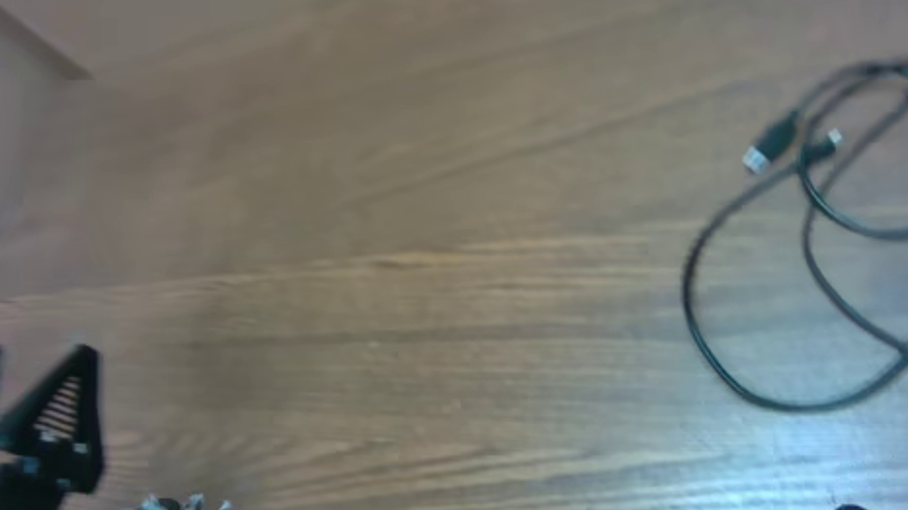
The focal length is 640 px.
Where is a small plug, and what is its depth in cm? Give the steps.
Location: (772, 143)
Opposite edges: (748, 168), (798, 118)
Size in the image = sqrt((798 - 748)^2 + (168 - 118)^2) = 71 px
True size: about 4.9 cm
Depth = focal length * true size / size in the image = 640 * 4.9 / 71 = 44.2 cm
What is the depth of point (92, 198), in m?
0.816
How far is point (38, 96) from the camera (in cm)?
96.4
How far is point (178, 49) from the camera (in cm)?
88.1
